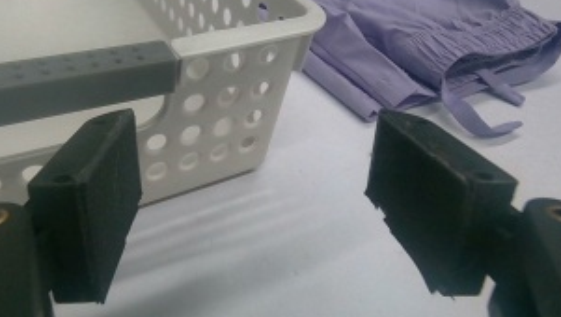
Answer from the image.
The spot at pixel (0, 232) sits 6.4 centimeters from the camera.
The spot at pixel (112, 66) sits 10.6 centimeters from the camera.
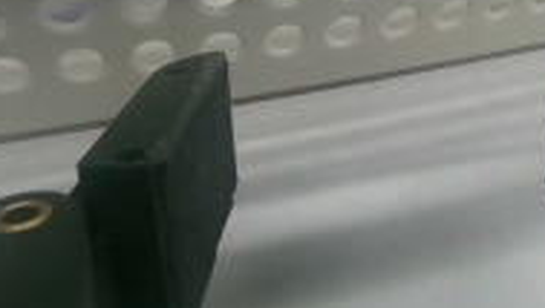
The spot at pixel (232, 41) sits 14.4 centimeters from the camera.
The spot at pixel (41, 223) sits 7.8 centimeters from the camera.
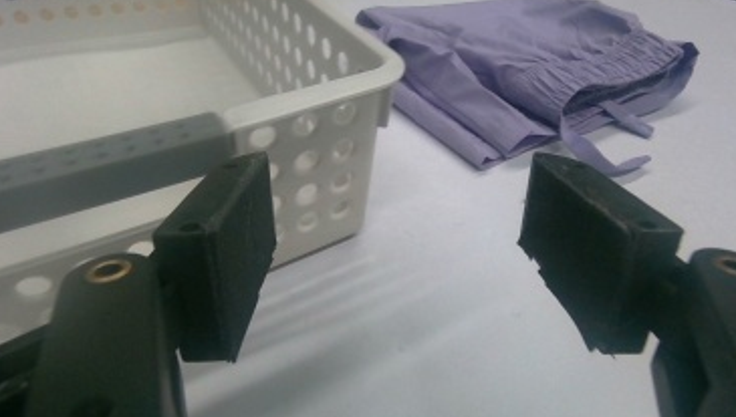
The spot at pixel (198, 325) sits 7.9 centimeters from the camera.
The spot at pixel (428, 347) sits 16.5 centimeters from the camera.
